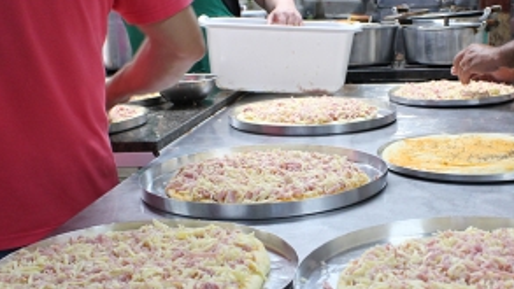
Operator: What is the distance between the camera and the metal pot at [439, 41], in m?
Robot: 3.71
